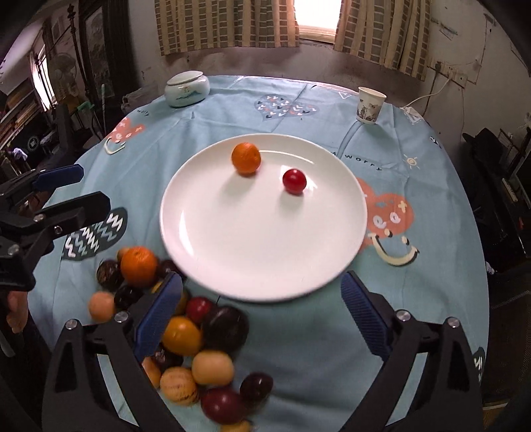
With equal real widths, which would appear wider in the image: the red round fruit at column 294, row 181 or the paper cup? the red round fruit
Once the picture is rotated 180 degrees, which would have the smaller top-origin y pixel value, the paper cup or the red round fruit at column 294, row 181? the red round fruit
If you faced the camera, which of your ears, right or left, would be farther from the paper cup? right
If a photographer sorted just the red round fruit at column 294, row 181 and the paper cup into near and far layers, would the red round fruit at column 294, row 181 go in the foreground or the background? the foreground
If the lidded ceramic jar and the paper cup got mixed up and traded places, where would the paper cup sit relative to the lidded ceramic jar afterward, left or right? left
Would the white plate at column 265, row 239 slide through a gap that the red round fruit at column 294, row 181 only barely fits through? no
